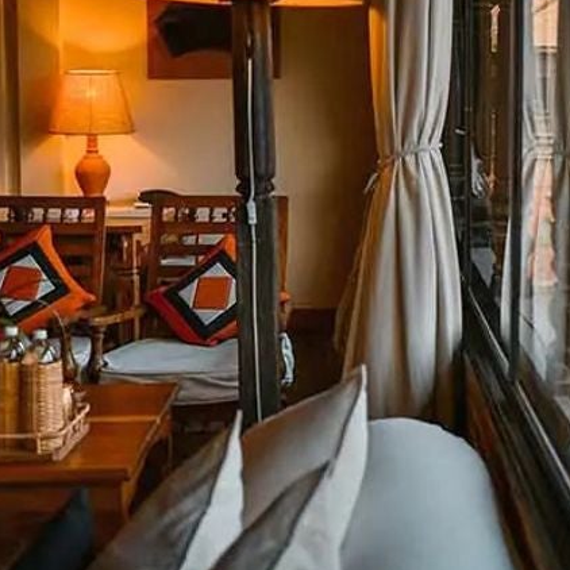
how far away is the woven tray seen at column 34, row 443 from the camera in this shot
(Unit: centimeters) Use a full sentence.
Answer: Seen from the camera, the woven tray seen at column 34, row 443 lies at a depth of 352.7 cm.
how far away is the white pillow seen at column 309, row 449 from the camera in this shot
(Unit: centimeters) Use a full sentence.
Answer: Seen from the camera, the white pillow seen at column 309, row 449 lies at a depth of 262.1 cm.
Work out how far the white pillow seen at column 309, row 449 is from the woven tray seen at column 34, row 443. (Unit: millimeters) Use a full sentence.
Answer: Going straight from the white pillow seen at column 309, row 449 to the woven tray seen at column 34, row 443 covers 1198 mm.
